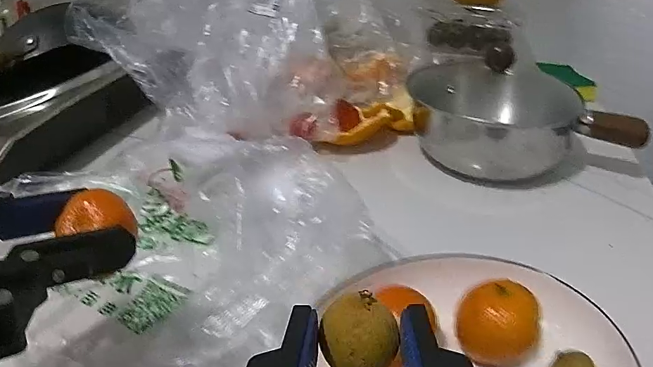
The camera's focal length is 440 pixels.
Would moving the large orange seen at column 498, row 313 rightward in the camera view bring it horizontally closer to the small yellow-green round fruit seen at column 357, row 335?
Answer:
no
Suppose a person claims the large orange seen at column 498, row 313 is farther from the lens than the small yellow-green round fruit seen at column 357, row 335. Is that person right or wrong?
Answer:
right
To make space for a caption beside the small yellow-green round fruit seen at column 357, row 335, away from the large orange seen at column 498, row 313, should the image be padded on the right or left edge?
Answer:
left
If both were moved onto an empty tray, which would take up more of its surface, the large orange seen at column 498, row 313 or the small yellow-green round fruit seen at column 357, row 335?
Answer:
the large orange
